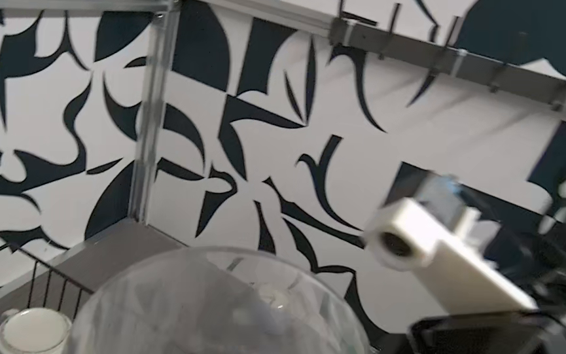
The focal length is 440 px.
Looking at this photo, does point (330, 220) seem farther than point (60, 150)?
Yes

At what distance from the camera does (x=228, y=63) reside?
810 millimetres

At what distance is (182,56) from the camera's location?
2.754ft

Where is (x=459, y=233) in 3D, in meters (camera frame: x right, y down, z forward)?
(0.092, 0.030, 0.253)

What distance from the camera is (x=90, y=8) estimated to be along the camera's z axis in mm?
632

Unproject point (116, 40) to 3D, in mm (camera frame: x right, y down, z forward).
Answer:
(-291, -218, 739)

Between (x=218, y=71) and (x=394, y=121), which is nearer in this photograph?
(x=394, y=121)

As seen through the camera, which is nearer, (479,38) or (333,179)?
(479,38)

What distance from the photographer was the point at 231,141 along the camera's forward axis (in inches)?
33.30

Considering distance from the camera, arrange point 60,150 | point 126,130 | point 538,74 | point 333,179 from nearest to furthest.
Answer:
1. point 538,74
2. point 60,150
3. point 333,179
4. point 126,130

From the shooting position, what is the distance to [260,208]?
0.861 m

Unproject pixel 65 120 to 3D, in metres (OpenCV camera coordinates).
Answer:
(-0.359, -0.087, 0.680)

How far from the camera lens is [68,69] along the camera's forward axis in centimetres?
65.6

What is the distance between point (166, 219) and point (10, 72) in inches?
18.10

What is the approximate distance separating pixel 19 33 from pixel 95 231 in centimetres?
40.7

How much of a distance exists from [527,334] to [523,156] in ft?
1.724

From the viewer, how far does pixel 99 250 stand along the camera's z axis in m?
0.788

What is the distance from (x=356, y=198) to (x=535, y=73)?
0.291m

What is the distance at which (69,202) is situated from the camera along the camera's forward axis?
2.454 ft

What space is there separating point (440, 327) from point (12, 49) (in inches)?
23.18

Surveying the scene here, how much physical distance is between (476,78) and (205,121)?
0.453 m

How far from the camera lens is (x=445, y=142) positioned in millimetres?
718

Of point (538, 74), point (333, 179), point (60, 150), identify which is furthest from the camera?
point (333, 179)
